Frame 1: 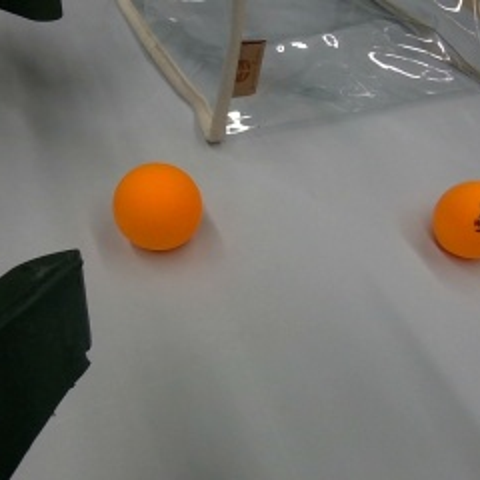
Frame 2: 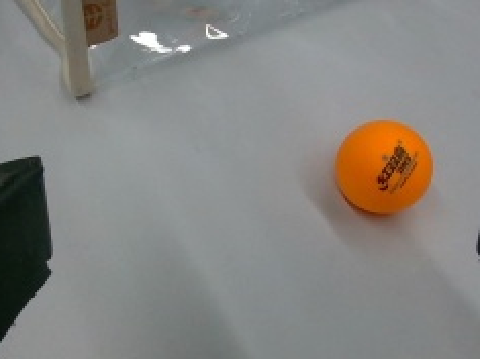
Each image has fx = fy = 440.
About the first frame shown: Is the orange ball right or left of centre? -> left
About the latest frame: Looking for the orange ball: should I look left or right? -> right
